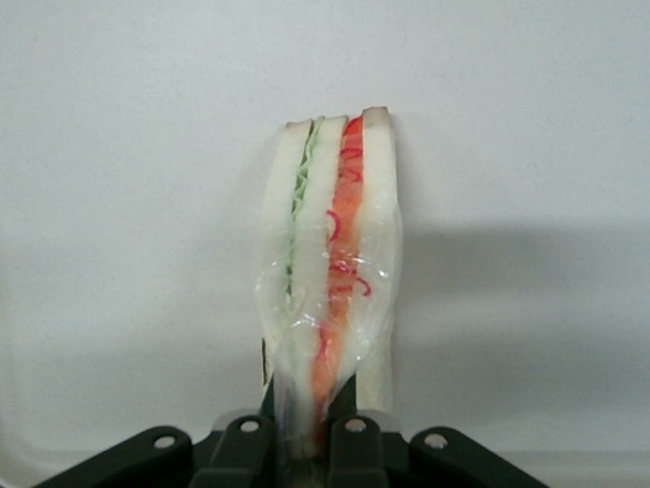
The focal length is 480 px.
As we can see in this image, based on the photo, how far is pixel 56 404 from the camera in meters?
0.249

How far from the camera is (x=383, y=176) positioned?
179 millimetres

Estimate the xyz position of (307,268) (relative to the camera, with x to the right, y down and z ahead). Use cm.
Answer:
(-0.6, 0.8, 15.8)

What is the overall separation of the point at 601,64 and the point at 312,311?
16.4 centimetres

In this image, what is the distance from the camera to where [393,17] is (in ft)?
0.661

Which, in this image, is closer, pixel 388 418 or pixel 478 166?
pixel 388 418

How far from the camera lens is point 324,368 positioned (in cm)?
14.4

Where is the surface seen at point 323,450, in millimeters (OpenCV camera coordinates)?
(0, 57, 134)

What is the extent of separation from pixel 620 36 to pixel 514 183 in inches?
2.97

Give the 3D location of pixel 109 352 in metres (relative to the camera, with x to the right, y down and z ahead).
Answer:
(-0.105, 0.053, 0.241)

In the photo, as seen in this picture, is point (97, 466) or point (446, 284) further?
point (446, 284)

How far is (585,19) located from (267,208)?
156mm

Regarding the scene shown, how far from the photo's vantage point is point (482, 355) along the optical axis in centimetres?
22.6

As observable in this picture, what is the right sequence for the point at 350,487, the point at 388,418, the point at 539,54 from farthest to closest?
the point at 539,54 > the point at 388,418 > the point at 350,487

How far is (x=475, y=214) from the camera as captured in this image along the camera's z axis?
0.701ft

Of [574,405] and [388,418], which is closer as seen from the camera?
[388,418]

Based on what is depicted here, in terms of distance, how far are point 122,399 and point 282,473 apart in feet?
0.471

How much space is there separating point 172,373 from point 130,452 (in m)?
0.136

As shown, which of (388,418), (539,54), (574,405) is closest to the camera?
(388,418)

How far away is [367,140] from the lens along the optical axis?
0.194m

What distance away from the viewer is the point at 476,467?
9.9 centimetres

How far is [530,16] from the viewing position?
0.644 ft

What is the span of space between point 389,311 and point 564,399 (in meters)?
0.129
